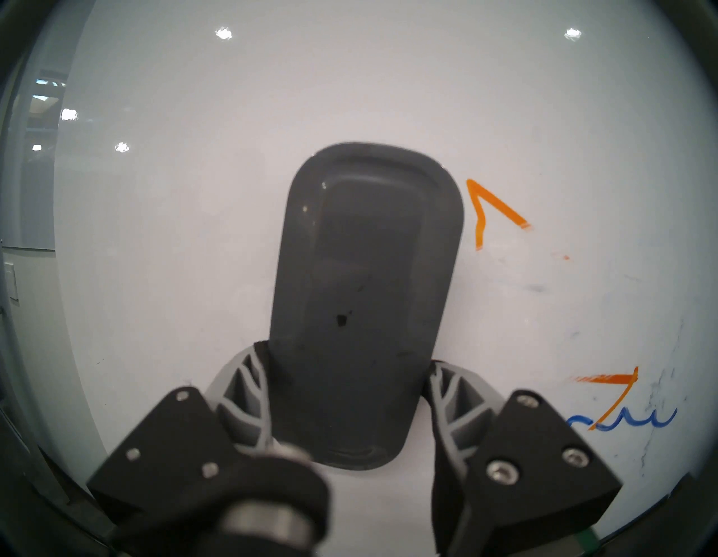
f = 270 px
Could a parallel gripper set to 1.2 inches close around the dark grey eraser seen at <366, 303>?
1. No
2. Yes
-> 1. No
